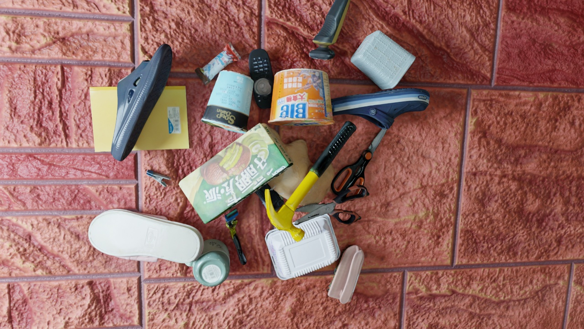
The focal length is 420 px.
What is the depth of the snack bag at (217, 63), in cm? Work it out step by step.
Edge pixels: (199, 77), (235, 50)
Actual span ≈ 10.3 cm
Span in pixels = √((235 - 199)² + (77 - 50)²) = 45 px
Depth = focal length × actual span / span in pixels = 420 × 10.3 / 45 = 96.1 cm
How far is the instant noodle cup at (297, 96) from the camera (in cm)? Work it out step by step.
Edge pixels: (271, 98), (331, 98)
Actual span ≈ 13.3 cm
Span in pixels = 331 - 271 = 60 px
Depth = focal length × actual span / span in pixels = 420 × 13.3 / 60 = 93.1 cm
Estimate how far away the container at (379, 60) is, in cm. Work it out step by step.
Edge pixels: (360, 44), (403, 76)
Actual span ≈ 12.5 cm
Span in pixels = √((403 - 360)² + (76 - 44)²) = 54 px
Depth = focal length × actual span / span in pixels = 420 × 12.5 / 54 = 97.2 cm
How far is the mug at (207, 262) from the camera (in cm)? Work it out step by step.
Edge pixels: (225, 245), (196, 280)
Actual span ≈ 10.6 cm
Span in pixels = √((225 - 196)² + (280 - 245)²) = 45 px
Depth = focal length × actual span / span in pixels = 420 × 10.6 / 45 = 98.9 cm
